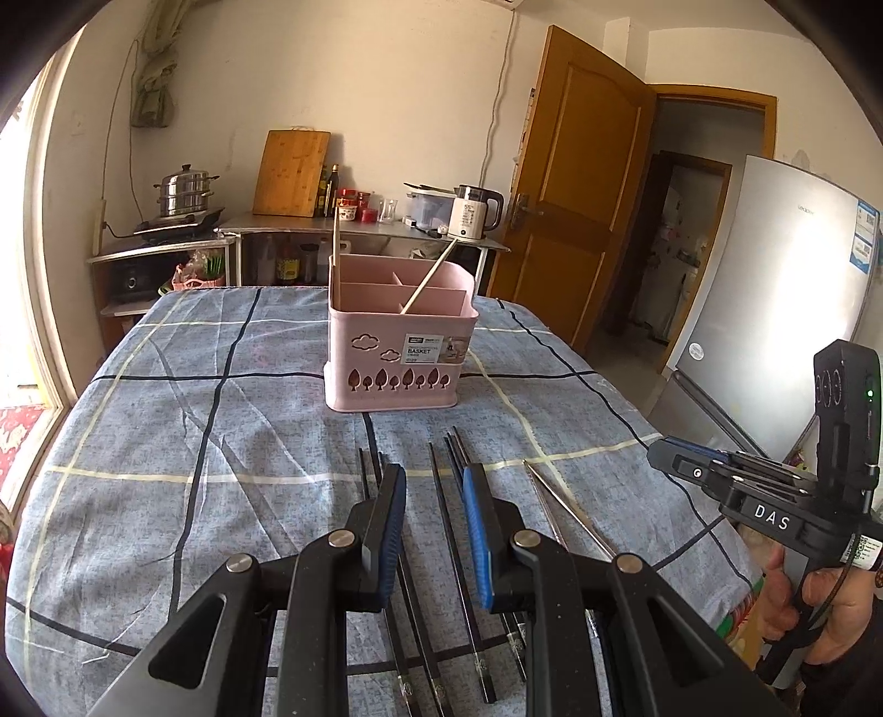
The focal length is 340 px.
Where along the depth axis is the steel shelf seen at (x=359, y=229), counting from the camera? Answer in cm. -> 124.2 centimetres.
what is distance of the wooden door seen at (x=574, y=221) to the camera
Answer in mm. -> 1484 millimetres.
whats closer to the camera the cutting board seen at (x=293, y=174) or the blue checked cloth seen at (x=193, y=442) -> The blue checked cloth.
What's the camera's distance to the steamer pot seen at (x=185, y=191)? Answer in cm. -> 91.7 centimetres.
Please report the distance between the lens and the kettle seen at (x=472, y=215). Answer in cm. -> 125.7 centimetres.
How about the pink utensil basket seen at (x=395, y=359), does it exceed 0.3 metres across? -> No.
